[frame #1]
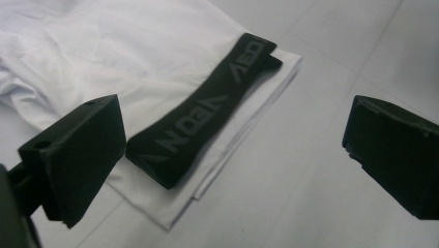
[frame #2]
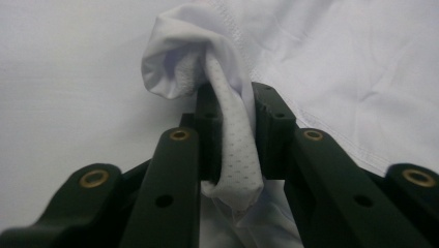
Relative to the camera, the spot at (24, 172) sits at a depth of 92mm.
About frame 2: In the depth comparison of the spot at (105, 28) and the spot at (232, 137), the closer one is the spot at (232, 137).
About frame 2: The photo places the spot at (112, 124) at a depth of 103mm.
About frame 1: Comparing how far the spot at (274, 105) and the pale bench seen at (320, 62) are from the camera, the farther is the pale bench seen at (320, 62).
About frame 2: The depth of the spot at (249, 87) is 92mm.
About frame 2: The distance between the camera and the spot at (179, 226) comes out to 45mm.
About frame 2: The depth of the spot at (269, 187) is 92mm.
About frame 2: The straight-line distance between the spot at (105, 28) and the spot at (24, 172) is 79mm.
